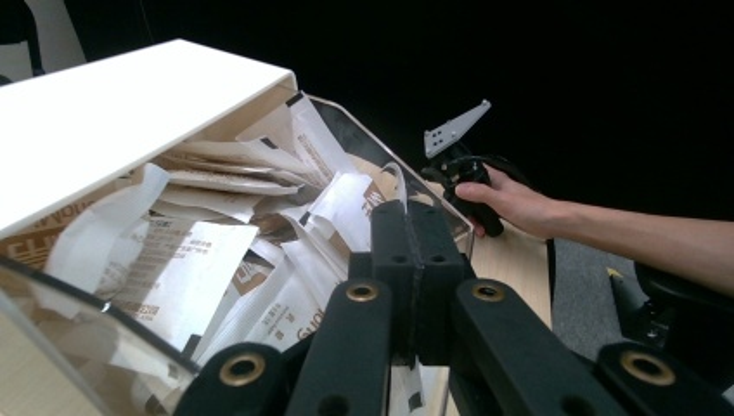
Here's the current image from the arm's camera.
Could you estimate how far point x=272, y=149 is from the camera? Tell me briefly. Point x=272, y=149 appears at a camera distance of 15cm.
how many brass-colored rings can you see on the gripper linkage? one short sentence There are four brass-colored rings visible on the gripper.
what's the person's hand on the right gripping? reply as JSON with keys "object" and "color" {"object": "handheld device with a metal plate on top", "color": "black and silver"}
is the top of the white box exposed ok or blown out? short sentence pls The top of the white box is blown out to nearly pure white.
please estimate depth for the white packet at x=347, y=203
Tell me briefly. Seen from the camera, the white packet at x=347, y=203 lies at a depth of 16cm.
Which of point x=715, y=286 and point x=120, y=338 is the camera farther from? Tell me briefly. Comparing how far point x=715, y=286 and point x=120, y=338 are from the camera, the farther is point x=715, y=286.
